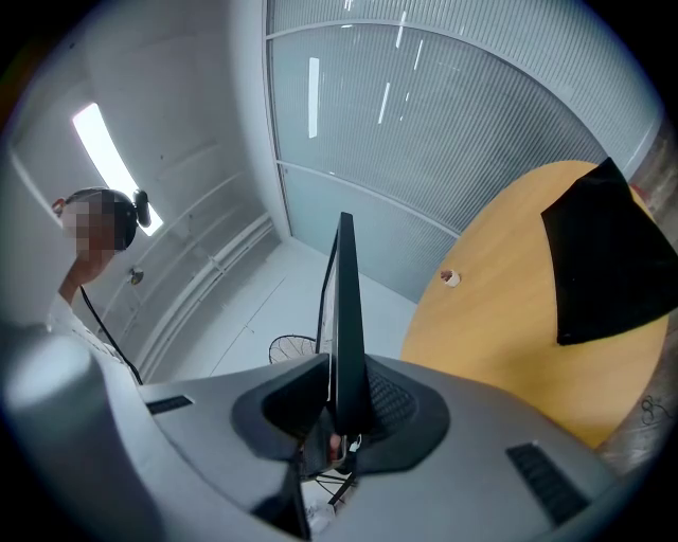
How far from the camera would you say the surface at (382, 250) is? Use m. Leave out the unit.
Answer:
1.64
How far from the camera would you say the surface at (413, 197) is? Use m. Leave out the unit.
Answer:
1.06
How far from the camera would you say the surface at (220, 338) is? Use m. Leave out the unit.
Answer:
1.75
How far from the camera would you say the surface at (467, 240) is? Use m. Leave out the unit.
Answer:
0.67
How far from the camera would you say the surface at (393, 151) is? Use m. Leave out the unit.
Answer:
0.88
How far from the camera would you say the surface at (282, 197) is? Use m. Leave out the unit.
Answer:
1.75
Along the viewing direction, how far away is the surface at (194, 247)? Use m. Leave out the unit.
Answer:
1.91
